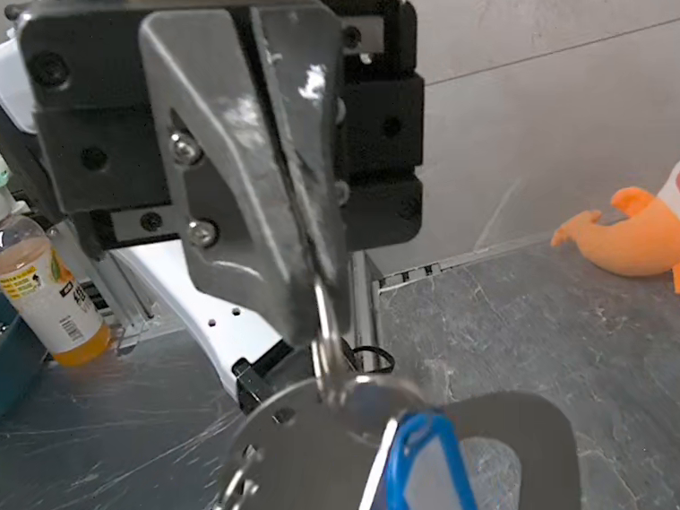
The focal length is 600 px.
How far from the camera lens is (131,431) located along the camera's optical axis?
0.65m

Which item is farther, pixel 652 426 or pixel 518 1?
pixel 518 1

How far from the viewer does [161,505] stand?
0.56 meters

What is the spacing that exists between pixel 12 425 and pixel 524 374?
553 mm

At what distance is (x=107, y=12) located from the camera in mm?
147

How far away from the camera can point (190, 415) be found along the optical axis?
0.64 m

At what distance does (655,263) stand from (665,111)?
0.23 meters

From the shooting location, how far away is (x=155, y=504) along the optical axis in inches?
22.36

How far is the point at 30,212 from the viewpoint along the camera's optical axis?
2.483 ft

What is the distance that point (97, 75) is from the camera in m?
0.15

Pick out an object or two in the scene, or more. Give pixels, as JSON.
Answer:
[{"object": "grey loop strap", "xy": [532, 451]}]

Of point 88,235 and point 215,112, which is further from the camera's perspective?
point 88,235

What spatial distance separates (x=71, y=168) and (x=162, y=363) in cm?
59.0

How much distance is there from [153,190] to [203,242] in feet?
0.08

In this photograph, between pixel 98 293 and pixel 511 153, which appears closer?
pixel 511 153

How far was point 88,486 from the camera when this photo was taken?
0.61 m

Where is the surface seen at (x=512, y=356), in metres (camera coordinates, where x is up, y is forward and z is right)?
(-0.094, 0.569, 0.170)

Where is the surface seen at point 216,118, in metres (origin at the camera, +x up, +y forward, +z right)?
(0.025, 0.126, -0.023)
